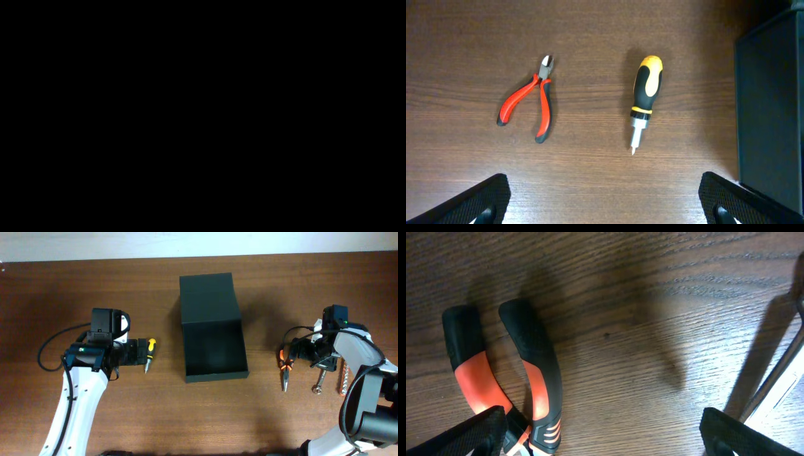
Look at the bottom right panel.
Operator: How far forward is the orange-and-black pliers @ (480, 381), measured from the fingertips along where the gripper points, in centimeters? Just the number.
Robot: 1.6
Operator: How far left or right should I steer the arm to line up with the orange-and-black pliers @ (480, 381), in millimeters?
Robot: left: 65
